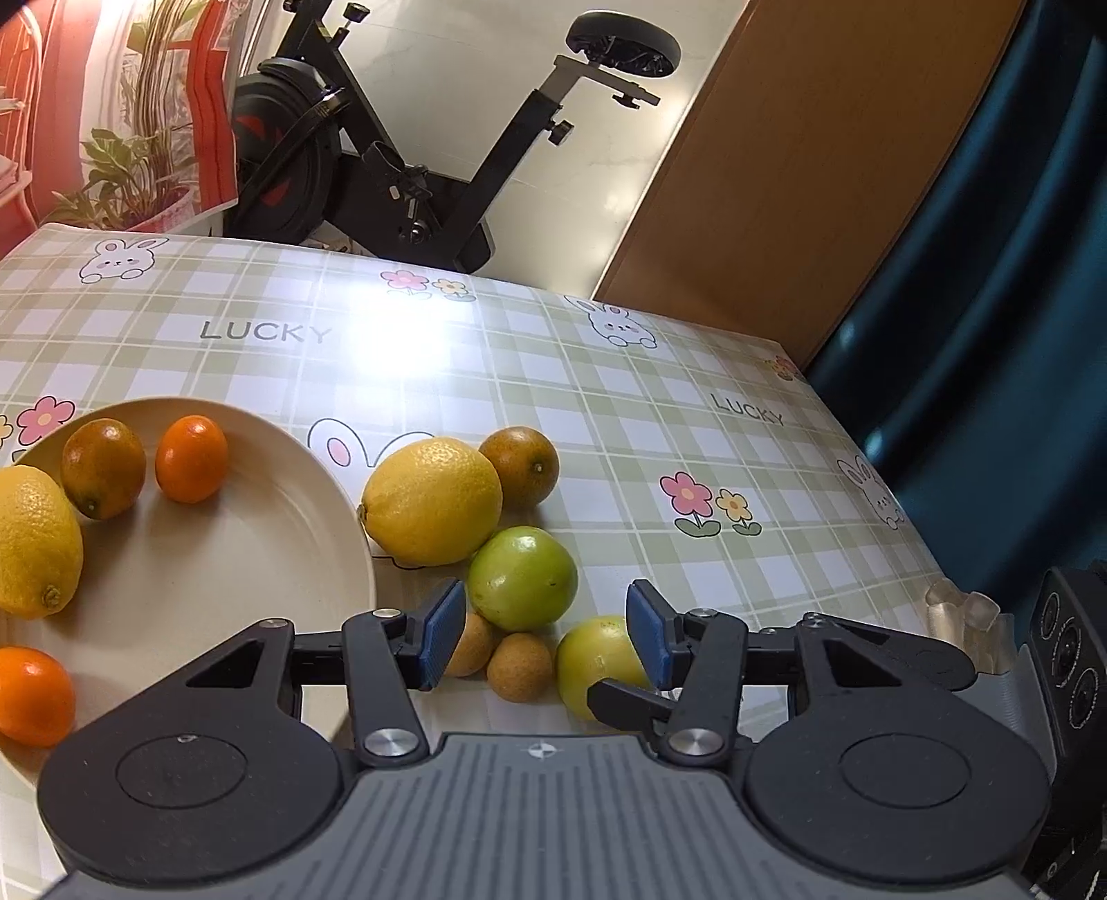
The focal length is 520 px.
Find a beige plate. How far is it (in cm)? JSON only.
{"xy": [276, 554], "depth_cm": 19.9}
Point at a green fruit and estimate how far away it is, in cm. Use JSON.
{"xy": [523, 578], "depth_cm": 20.2}
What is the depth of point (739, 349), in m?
0.561
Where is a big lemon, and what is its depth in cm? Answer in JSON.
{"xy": [433, 501], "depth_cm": 20.1}
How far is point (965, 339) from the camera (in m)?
0.443
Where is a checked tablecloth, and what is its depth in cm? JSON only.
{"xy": [623, 415], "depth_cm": 37.3}
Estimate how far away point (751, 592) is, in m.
0.295
